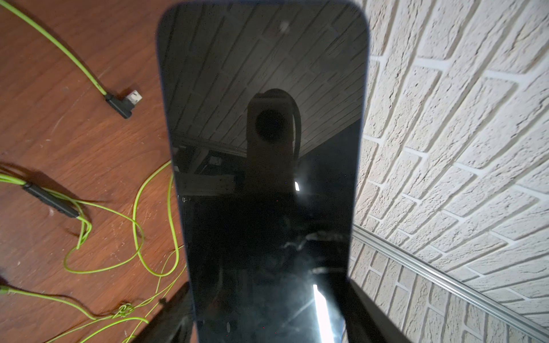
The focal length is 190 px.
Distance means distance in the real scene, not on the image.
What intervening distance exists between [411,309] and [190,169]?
0.82 metres

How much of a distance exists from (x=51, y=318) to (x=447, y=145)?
61.0 cm

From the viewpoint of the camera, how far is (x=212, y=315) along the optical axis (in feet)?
0.27

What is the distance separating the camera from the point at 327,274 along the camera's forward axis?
7.8cm

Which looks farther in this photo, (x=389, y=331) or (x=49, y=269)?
(x=49, y=269)

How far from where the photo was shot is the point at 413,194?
1.668 feet

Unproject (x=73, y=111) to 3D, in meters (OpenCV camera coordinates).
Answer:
(-0.136, -0.042, 0.132)

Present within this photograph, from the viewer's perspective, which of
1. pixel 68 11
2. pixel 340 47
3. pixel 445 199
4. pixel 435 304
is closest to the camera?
pixel 340 47

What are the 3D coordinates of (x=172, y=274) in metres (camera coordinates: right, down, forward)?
(-0.141, 0.132, 0.275)

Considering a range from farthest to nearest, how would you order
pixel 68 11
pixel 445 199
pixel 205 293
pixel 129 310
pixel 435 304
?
pixel 435 304 → pixel 445 199 → pixel 129 310 → pixel 68 11 → pixel 205 293

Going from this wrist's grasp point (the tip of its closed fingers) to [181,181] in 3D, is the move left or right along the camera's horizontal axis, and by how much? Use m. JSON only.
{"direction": "left", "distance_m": 0.033}

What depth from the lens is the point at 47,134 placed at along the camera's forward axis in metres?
0.13

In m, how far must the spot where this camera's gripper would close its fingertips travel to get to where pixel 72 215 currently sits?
0.16

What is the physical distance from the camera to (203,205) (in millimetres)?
73

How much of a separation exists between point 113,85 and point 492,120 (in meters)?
0.51

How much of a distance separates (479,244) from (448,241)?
0.06m

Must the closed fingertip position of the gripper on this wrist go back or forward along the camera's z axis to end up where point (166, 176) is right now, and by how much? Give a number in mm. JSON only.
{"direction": "forward", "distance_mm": 113}

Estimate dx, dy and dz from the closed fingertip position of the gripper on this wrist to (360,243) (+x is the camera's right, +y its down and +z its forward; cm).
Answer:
(34.7, 19.3, 64.6)

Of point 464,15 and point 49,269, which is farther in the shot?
point 464,15

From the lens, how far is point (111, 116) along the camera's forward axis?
5.93 inches

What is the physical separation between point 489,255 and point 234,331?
2.341ft

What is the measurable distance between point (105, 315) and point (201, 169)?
259 millimetres

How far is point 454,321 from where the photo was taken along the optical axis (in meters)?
0.58

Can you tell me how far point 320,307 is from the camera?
0.08m

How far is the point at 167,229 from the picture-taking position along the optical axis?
23.7 cm

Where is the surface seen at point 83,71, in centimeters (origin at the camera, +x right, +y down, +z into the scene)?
(-12.4, -6.6, 12.7)

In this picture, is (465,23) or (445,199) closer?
(465,23)
